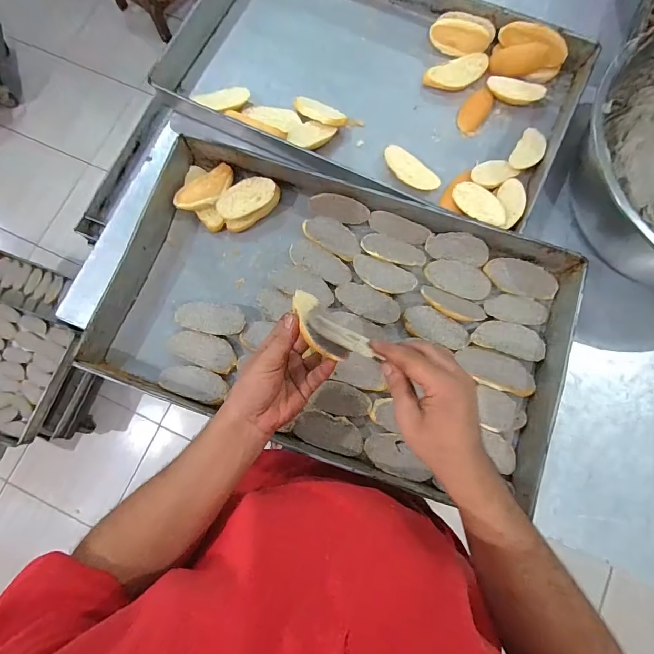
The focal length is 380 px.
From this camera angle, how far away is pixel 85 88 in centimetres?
150.6

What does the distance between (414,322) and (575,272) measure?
229 mm

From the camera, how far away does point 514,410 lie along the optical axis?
1.697 ft

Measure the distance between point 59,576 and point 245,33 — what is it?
805 mm

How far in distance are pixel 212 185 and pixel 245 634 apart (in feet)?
1.802

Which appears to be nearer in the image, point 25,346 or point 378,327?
point 378,327

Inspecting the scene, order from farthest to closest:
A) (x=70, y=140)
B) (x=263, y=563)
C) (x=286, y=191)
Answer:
(x=70, y=140) > (x=286, y=191) > (x=263, y=563)

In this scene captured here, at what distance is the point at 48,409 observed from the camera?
111.2 cm

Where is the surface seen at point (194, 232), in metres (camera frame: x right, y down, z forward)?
(-0.205, -0.147, 0.588)

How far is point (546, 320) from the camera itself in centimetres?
55.1

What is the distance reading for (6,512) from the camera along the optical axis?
1286 mm

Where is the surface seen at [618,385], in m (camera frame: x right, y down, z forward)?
(0.408, 0.081, 0.533)

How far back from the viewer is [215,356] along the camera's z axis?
1.760 feet

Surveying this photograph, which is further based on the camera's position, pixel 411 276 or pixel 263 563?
pixel 411 276

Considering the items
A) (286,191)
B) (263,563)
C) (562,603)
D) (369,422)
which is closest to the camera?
(263,563)

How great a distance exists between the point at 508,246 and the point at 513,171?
0.424ft

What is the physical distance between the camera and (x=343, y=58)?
651 millimetres

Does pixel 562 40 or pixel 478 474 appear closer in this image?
pixel 478 474

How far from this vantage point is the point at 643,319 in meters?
0.572

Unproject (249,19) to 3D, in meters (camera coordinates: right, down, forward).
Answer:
(-0.136, -0.540, 0.667)

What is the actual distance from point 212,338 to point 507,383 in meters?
0.417

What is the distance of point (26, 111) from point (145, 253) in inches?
58.49

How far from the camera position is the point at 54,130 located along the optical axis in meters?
1.460
